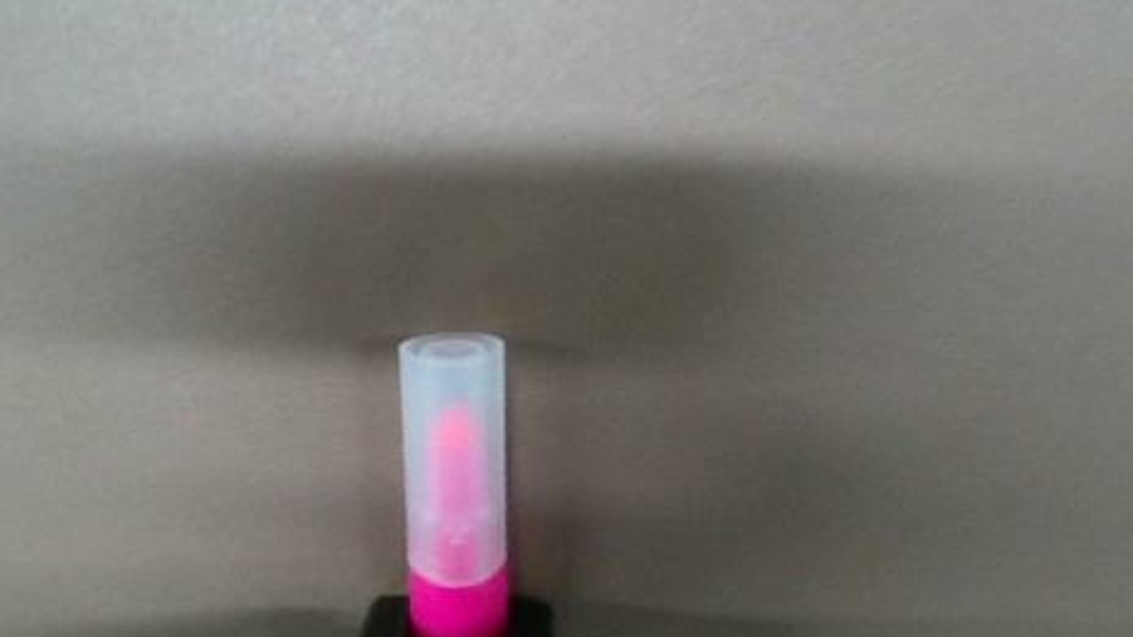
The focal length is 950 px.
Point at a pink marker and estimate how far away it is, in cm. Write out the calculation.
Pixel: (450, 372)
Endpoints: (411, 607), (506, 605)
Apparent size = √((506 − 411)² + (607 − 605)²) = 95 px
Actual size ≈ 1.4 cm
Depth = focal length × actual size / apparent size = 950 × 1.4 / 95 = 14.0 cm
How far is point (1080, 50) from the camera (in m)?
0.135
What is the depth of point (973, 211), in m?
0.140
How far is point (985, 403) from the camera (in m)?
0.147
